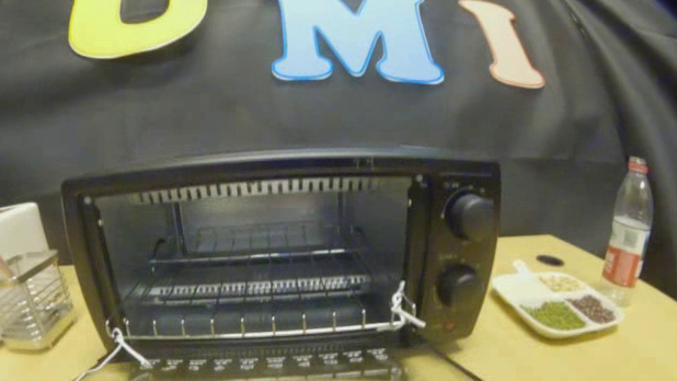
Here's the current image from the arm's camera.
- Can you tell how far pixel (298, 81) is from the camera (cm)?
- Somewhere near 65.4 centimeters.
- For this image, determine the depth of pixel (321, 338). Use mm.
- Depth: 282 millimeters.
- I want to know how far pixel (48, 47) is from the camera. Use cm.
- Looks like 49.5 centimeters.
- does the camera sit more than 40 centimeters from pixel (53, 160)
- yes
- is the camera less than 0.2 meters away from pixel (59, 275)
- no
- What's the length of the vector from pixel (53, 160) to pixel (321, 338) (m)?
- The distance is about 0.631 meters.
